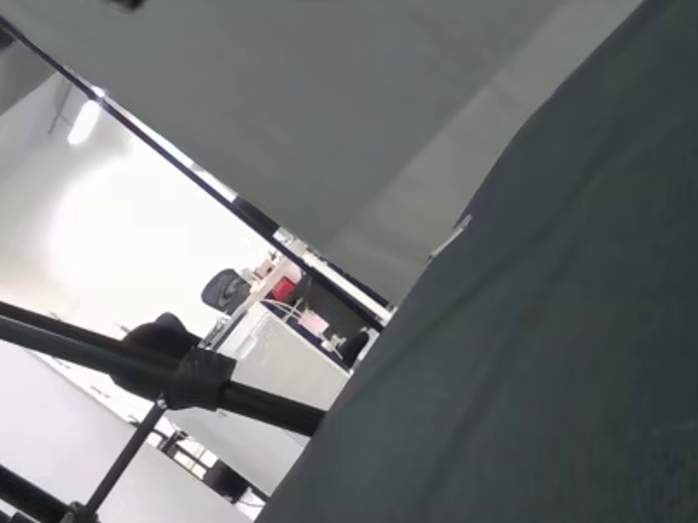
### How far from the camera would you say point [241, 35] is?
214 centimetres

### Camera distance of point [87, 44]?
234 centimetres

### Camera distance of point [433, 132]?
212 centimetres

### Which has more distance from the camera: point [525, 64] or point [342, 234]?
point [342, 234]

